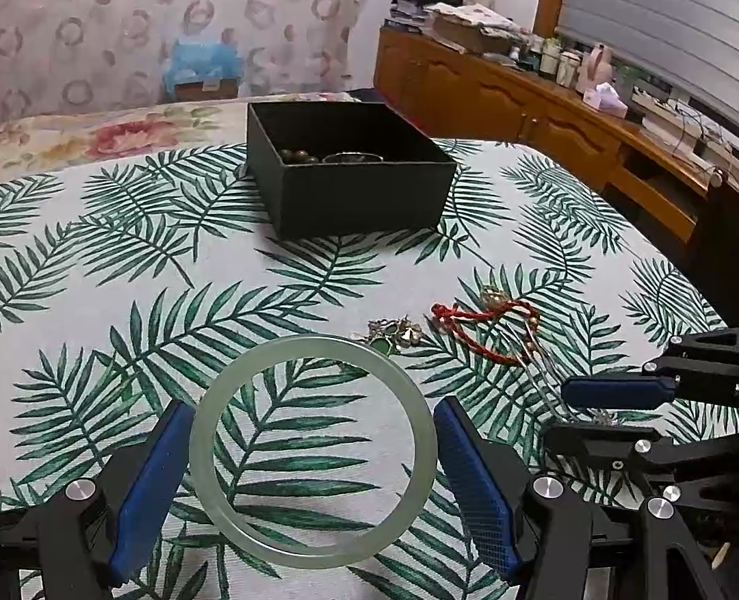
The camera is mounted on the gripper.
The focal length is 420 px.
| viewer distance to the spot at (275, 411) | 18.4 centimetres. |
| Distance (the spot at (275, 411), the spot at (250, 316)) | 6.1 centimetres. |
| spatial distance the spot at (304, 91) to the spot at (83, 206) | 205.2 centimetres. |
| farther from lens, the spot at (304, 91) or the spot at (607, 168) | The spot at (304, 91). |
